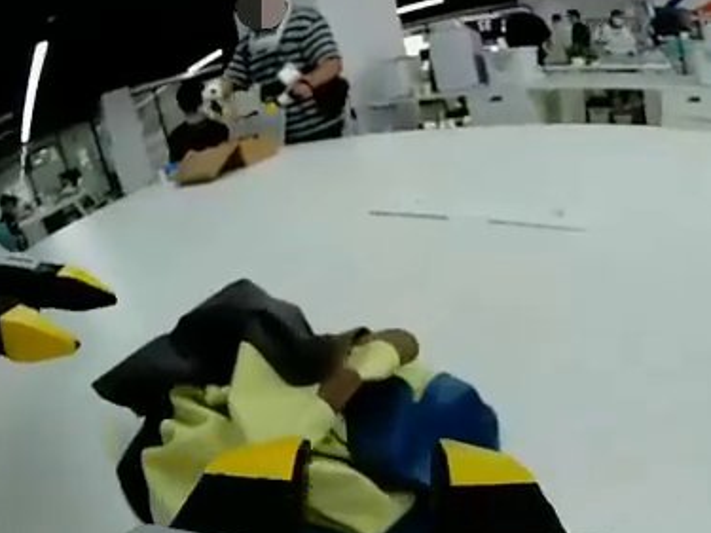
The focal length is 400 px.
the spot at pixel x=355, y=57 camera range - 2788 mm
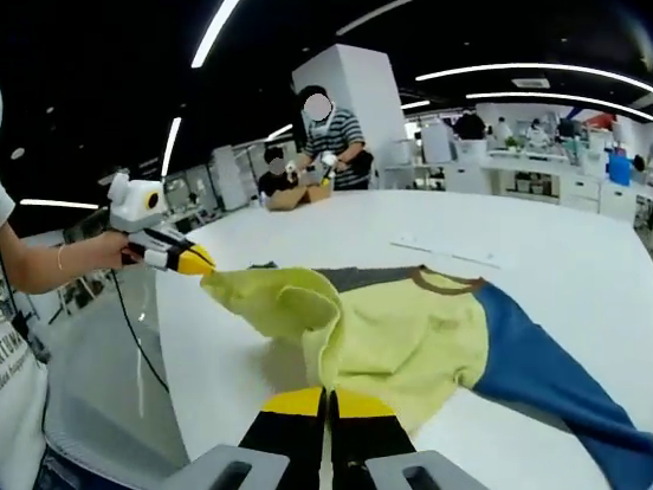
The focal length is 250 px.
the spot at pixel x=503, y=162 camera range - 1860 mm
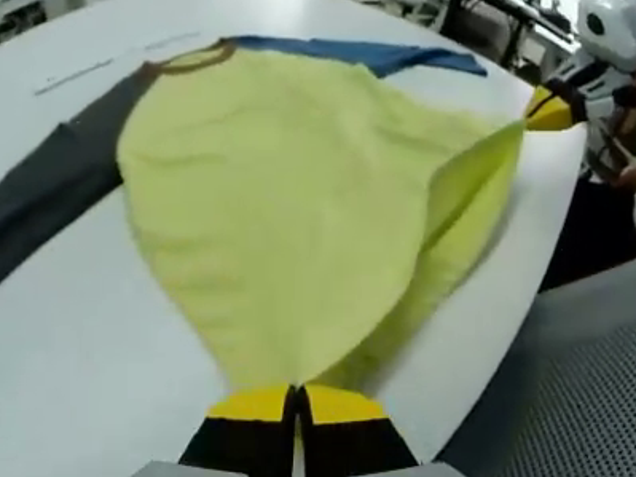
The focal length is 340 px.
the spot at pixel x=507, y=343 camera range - 193 mm
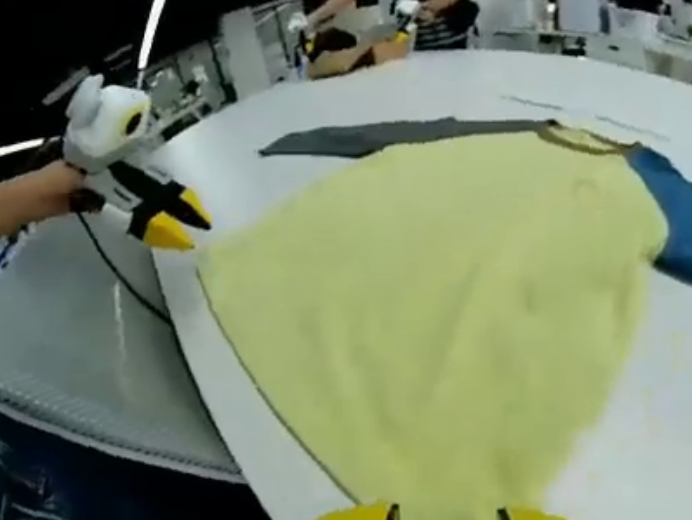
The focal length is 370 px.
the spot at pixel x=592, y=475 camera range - 105 mm
